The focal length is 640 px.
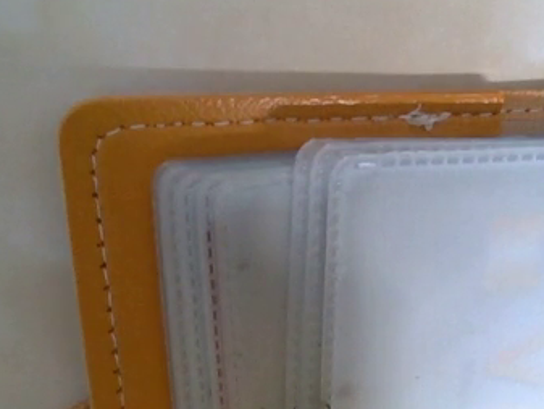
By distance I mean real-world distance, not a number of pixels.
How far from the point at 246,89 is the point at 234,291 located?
0.083ft

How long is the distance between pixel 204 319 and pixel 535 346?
0.047 meters

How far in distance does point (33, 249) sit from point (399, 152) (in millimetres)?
47

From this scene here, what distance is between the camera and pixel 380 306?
0.082 metres

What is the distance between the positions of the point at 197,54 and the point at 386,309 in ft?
0.131

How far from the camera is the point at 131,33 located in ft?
0.255

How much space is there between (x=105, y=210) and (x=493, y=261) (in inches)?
1.95

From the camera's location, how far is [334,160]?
76 millimetres

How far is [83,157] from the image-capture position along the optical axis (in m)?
0.076

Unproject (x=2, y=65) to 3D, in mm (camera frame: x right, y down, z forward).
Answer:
(-30, -16, 76)

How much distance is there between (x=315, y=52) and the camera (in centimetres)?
8.3

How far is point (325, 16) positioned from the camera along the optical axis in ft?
0.269

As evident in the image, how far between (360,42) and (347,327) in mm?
37

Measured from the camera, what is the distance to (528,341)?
3.41 inches

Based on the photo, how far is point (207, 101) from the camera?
7.8 cm

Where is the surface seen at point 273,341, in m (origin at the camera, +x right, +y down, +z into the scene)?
(0.000, 0.018, 0.081)

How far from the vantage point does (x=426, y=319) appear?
0.273 ft

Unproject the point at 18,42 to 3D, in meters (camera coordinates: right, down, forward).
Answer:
(-0.028, -0.018, 0.076)
